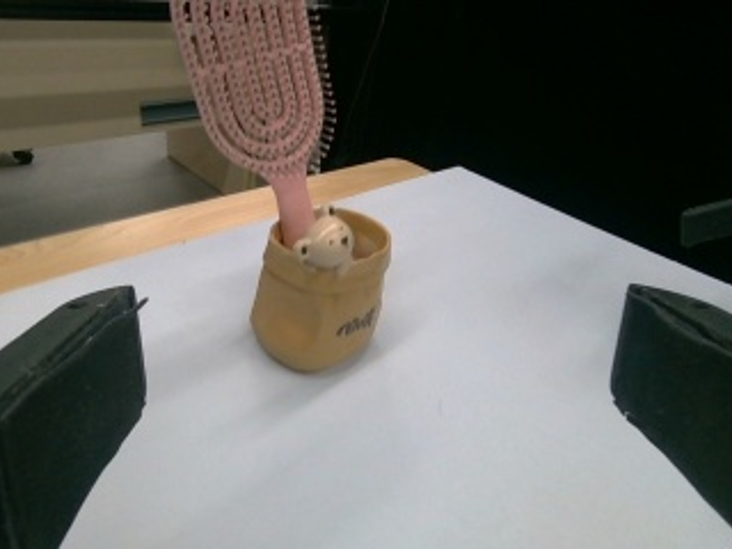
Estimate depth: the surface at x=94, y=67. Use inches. 48.5 inches, roughly.
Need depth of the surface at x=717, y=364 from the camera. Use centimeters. Maybe 7.4 centimeters.
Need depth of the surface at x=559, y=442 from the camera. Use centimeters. That's 29.8 centimeters.
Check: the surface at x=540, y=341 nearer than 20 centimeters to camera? Nope
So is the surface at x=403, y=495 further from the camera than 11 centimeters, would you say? Yep
